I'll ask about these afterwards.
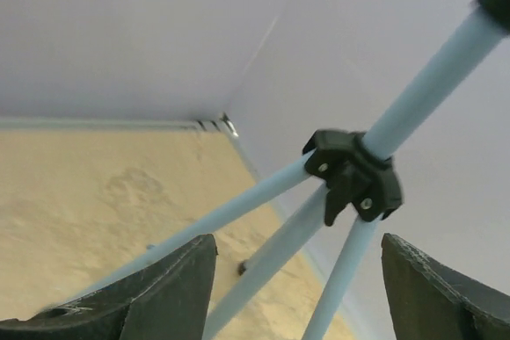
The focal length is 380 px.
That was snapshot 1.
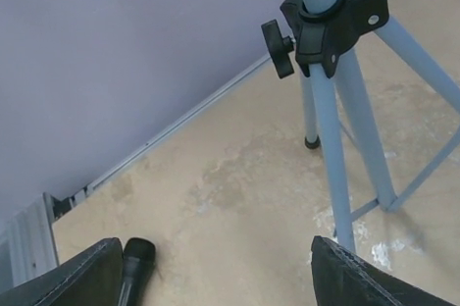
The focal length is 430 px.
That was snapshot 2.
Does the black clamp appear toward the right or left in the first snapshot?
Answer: right
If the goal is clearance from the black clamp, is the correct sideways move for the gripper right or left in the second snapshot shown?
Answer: left
